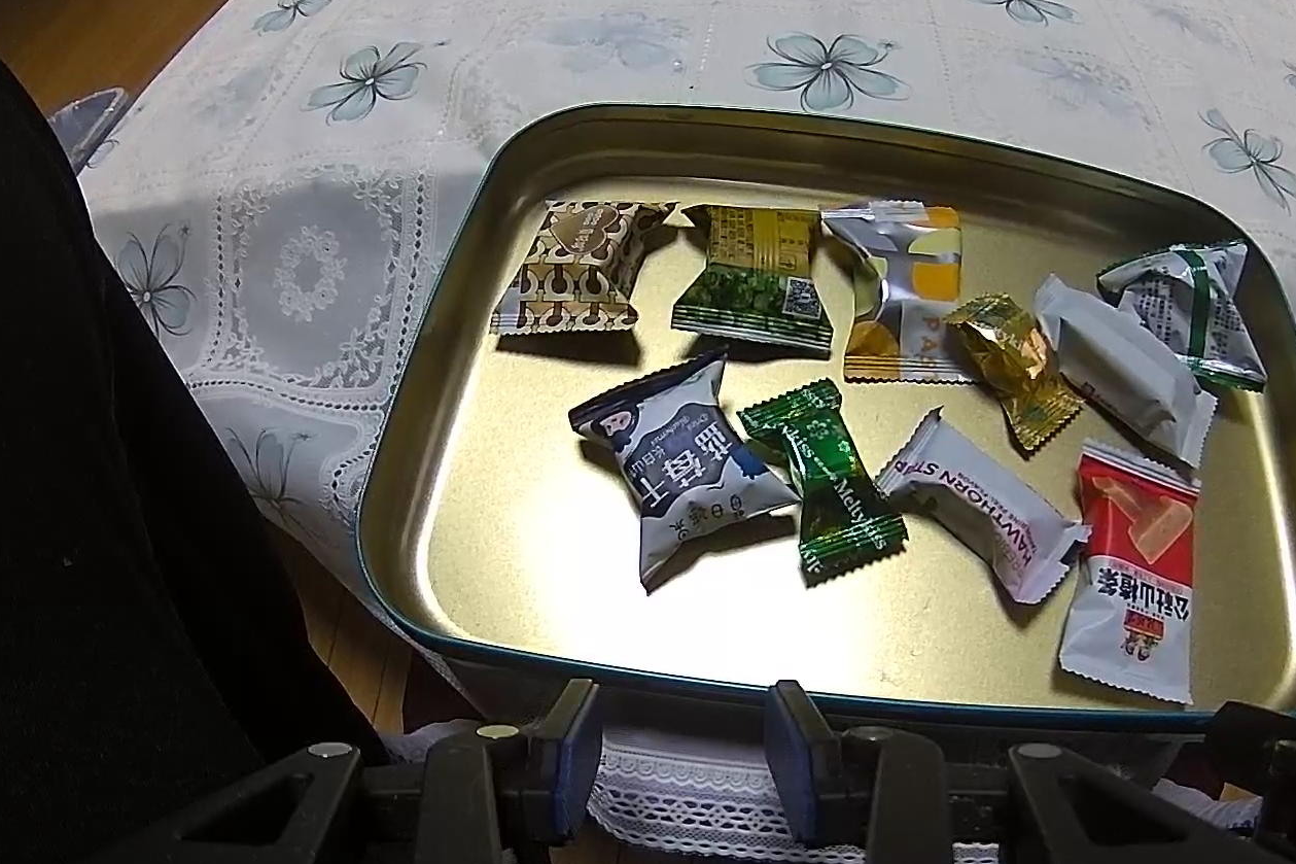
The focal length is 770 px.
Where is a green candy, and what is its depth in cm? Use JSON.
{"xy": [828, 482], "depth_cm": 21.8}
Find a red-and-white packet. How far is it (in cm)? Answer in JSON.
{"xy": [1133, 574], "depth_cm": 20.2}
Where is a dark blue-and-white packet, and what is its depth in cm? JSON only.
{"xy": [682, 476], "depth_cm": 21.2}
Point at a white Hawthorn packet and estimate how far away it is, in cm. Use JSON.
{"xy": [975, 502], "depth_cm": 21.1}
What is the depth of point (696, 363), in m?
0.228
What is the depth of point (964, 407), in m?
0.244
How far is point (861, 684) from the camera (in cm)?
21.1
